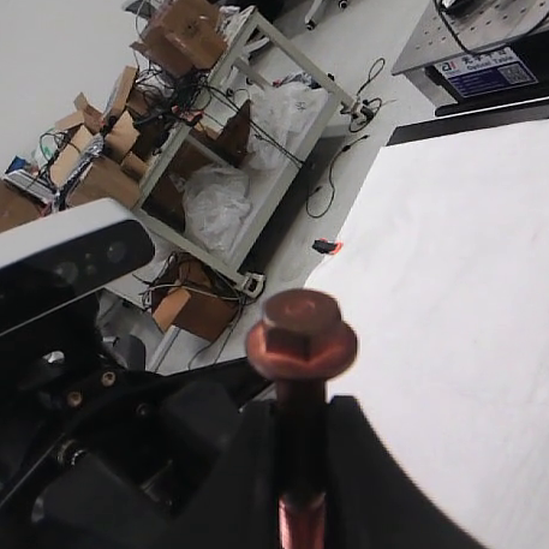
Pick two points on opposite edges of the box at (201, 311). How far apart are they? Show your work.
Physical span ≈ 29.3 cm
Endpoints: (171, 288), (223, 329)
Span in the image = sqrt((223 - 171)^2 + (329 - 288)^2) = 66 px
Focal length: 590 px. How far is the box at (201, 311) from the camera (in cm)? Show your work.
Depth = focal length * physical span / span in the image = 590 * 29.3 / 66 = 261.9 cm
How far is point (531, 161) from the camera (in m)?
0.562
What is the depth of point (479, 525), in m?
0.410
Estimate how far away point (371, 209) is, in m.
0.742
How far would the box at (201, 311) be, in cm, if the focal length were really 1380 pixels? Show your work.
Depth = focal length * physical span / span in the image = 1380 * 29.3 / 66 = 612.6 cm
